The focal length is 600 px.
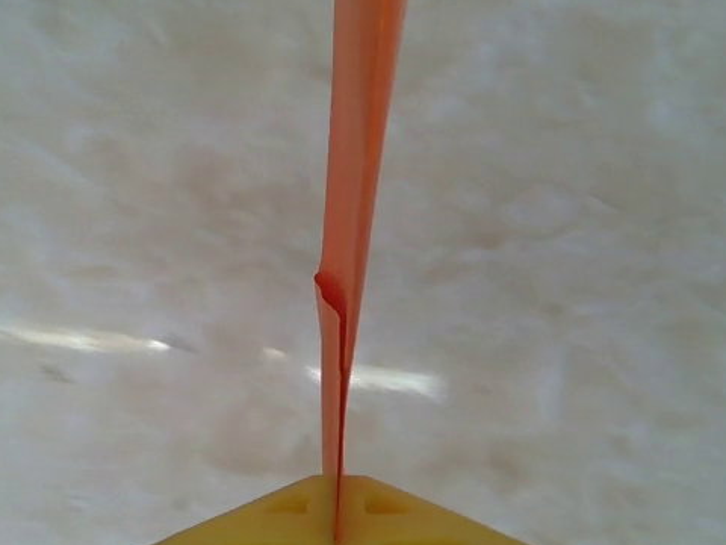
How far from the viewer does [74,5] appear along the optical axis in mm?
268

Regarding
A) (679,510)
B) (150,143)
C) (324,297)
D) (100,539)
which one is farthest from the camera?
(679,510)

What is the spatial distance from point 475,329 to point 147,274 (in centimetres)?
16.4

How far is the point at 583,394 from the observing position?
1.058ft

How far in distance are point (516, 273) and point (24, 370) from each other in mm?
241

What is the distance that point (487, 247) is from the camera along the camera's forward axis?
31.6cm

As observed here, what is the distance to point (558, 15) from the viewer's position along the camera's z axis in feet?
1.139

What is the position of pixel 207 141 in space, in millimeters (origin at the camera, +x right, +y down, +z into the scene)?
(-73, -62, 279)

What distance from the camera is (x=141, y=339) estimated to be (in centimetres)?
26.0

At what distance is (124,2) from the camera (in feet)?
0.902

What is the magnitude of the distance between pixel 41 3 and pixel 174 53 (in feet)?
0.203

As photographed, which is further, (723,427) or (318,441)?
(723,427)

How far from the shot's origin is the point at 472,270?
1.023 ft

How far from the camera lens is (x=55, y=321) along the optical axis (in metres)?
0.250

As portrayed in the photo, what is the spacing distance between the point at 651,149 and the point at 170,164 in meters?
0.273

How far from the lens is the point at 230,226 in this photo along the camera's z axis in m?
0.277

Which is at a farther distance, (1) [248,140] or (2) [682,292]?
(2) [682,292]

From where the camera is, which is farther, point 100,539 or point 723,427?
point 723,427

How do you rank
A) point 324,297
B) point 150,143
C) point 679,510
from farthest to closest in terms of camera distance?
point 679,510 → point 324,297 → point 150,143

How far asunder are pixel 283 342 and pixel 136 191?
97mm

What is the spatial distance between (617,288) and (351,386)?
0.163m

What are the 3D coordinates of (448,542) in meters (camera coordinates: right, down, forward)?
(0.010, 0.032, 0.069)

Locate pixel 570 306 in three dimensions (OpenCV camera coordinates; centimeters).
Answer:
(11.3, 1.9, 32.7)
